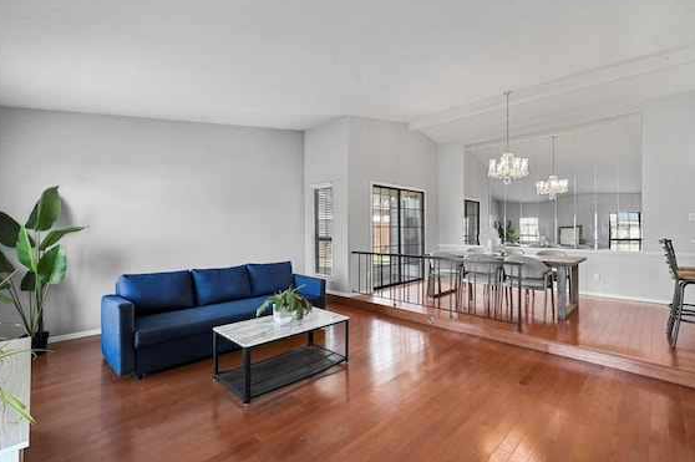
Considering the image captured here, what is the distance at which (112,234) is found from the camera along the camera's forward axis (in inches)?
185

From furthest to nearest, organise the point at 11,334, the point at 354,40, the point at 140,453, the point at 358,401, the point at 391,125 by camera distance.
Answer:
the point at 391,125 > the point at 11,334 > the point at 354,40 > the point at 358,401 > the point at 140,453

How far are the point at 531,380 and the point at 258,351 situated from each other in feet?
8.79

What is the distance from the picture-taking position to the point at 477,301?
5375 millimetres

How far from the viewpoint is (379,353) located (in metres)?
3.62

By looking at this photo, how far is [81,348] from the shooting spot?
4066 millimetres

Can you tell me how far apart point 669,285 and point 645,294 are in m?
0.31

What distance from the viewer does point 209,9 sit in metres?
2.71

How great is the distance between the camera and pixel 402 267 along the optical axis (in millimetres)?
6729

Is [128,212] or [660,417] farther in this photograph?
[128,212]

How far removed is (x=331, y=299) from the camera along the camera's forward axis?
19.3 feet

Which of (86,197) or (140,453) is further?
(86,197)

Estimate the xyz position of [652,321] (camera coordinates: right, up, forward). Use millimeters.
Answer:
(3744, -1117, 4057)

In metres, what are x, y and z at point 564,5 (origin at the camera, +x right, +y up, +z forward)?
(1.82, 1.88, 2.78)

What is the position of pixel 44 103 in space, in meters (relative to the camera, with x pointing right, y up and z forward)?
(-3.60, 1.51, 4.21)

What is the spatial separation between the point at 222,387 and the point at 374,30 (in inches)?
135

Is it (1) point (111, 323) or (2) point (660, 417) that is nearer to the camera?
(2) point (660, 417)

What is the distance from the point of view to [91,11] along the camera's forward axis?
266cm

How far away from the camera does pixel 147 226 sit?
4940 millimetres

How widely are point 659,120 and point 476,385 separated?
5.00m

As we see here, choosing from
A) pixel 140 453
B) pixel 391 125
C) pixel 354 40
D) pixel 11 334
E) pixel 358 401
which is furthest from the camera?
pixel 391 125

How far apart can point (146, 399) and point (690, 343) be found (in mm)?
5125

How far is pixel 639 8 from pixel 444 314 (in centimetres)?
370
